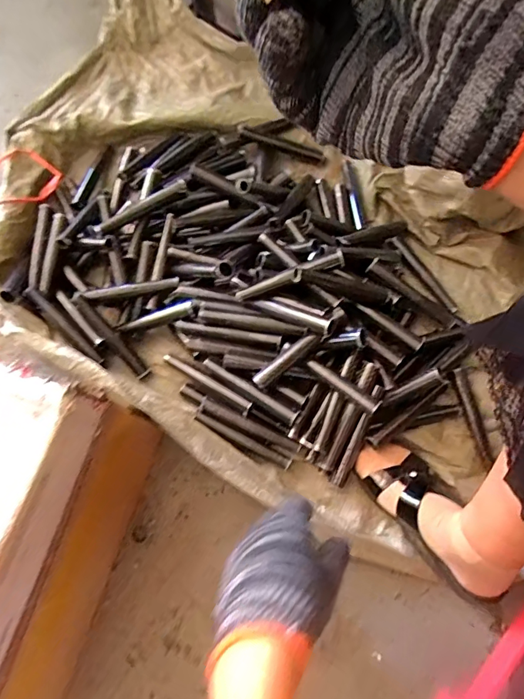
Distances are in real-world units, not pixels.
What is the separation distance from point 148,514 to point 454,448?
0.43 m

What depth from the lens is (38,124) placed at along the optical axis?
0.74 m

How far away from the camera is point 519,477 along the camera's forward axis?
1.152 feet

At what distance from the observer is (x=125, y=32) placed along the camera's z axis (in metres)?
0.84

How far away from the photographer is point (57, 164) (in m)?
0.76

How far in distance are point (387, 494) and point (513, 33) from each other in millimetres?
531

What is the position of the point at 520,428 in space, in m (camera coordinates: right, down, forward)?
(0.191, 0.058, 0.335)

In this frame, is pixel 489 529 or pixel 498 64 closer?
pixel 498 64

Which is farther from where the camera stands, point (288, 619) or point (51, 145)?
point (51, 145)

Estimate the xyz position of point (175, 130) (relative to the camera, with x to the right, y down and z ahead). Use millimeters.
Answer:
(-147, -375, 774)

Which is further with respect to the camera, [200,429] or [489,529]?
[200,429]

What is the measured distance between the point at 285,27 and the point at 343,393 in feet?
1.56

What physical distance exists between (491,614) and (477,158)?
615 millimetres

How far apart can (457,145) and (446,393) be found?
0.55 metres

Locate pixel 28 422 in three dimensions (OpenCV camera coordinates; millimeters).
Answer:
(-196, 61, 380)

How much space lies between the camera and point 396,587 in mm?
595

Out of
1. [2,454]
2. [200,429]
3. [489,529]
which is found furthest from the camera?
[200,429]

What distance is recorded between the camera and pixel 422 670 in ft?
1.88

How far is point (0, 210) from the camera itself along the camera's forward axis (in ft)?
2.23

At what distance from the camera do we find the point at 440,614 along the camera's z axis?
0.59 metres

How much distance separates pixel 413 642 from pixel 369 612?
65mm

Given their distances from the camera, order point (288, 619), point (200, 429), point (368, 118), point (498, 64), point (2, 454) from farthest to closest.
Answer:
point (200, 429) → point (2, 454) → point (288, 619) → point (368, 118) → point (498, 64)

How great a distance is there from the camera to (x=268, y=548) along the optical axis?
11.97 inches
